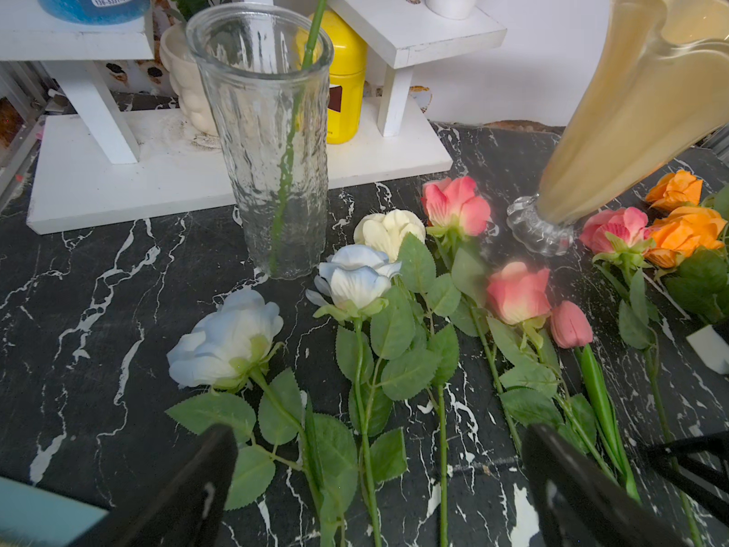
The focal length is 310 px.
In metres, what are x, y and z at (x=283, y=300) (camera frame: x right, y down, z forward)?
(-0.080, 0.025, 0.310)

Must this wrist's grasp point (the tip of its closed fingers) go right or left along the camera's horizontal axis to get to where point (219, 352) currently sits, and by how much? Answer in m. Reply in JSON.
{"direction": "left", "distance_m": 0.111}

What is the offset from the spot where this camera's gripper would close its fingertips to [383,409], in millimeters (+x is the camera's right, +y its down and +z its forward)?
(11, 56, 158)

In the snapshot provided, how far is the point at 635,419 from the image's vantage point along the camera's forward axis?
29.1 centimetres

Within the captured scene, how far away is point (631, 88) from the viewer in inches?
8.85

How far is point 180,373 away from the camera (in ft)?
0.741

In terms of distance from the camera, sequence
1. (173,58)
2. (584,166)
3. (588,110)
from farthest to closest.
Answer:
1. (173,58)
2. (584,166)
3. (588,110)

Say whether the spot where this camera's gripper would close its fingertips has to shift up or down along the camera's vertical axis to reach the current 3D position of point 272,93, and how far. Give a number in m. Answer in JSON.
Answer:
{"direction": "up", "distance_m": 0.136}

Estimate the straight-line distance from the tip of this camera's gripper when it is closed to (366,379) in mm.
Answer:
168

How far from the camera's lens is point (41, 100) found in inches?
16.60

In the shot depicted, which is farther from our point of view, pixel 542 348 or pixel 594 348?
pixel 594 348

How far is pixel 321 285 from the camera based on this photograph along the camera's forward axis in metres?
0.292

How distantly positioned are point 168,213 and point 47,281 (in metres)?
0.110

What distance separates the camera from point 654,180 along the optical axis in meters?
0.493

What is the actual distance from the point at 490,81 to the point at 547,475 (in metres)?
0.541

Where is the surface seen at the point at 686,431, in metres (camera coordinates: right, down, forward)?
(0.324, 0.148, 0.291)

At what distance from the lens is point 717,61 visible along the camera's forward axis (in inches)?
7.27

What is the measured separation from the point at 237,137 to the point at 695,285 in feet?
1.707

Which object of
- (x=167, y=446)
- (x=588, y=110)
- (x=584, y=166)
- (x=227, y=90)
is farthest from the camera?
(x=584, y=166)

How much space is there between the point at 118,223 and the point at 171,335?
136 millimetres

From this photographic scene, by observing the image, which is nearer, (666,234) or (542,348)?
(542,348)

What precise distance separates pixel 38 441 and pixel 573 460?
12.98 inches

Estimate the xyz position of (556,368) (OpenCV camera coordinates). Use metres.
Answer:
(0.191, 0.088, 0.295)

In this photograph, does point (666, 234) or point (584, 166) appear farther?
point (666, 234)

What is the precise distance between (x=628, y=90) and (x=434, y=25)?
177 mm

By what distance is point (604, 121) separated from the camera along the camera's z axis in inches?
10.09

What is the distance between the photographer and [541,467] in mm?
91
